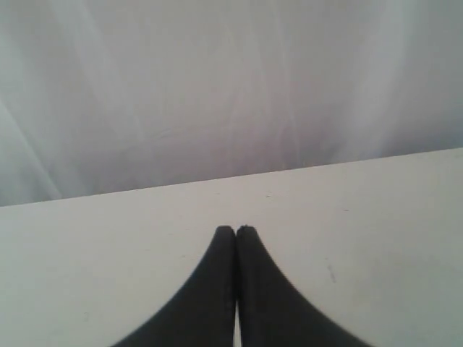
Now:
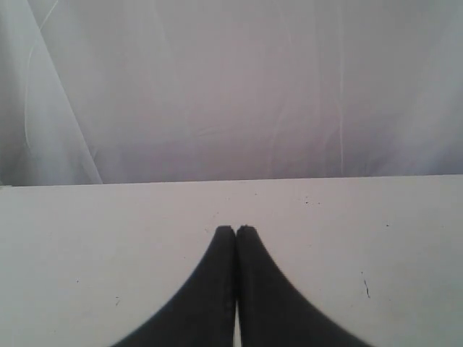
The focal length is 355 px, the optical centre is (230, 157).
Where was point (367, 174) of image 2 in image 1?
[324, 162]
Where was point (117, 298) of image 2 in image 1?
[85, 316]
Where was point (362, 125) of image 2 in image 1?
[314, 116]
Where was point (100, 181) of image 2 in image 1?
[60, 196]
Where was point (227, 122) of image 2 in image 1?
[184, 124]
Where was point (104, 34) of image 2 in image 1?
[45, 43]
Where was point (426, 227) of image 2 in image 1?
[380, 208]
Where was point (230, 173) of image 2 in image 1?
[192, 174]
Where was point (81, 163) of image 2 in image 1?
[34, 179]
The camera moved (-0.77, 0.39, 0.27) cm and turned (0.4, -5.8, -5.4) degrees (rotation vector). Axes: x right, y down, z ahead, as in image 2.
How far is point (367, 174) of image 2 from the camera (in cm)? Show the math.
Match in image 1: (324, 162)
Lens distortion: small
With the camera's turn undone = (324, 162) rotated by (-0.4, 5.8, 5.4) degrees = (363, 176)
Parallax in x = 363 - 367 = -4 px, too small to triangulate
Estimated depth ~ 75.2 cm
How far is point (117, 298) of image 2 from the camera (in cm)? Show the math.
Match in image 1: (85, 316)
Lens distortion: small
With the camera's turn undone = (85, 316) rotated by (-0.4, 5.8, 5.4) degrees = (111, 301)
Parallax in x = 111 - 117 = -6 px, too small to triangulate
Estimated depth ~ 48.2 cm
